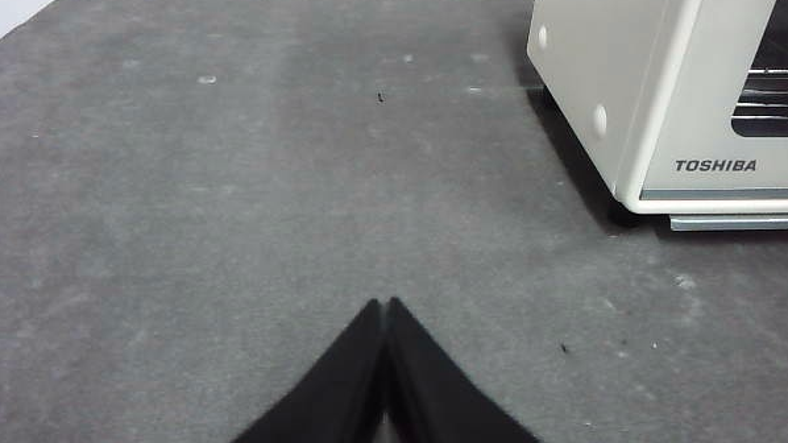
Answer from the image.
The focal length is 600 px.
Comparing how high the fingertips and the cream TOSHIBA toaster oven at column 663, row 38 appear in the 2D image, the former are lower.
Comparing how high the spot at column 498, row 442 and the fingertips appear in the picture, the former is lower.
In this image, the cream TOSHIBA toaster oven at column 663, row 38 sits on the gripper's right.
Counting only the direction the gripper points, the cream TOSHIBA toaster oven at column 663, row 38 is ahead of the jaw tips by 0.163 meters.
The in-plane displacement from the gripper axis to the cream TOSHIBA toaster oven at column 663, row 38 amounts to 0.121 meters to the right and 0.033 meters up.
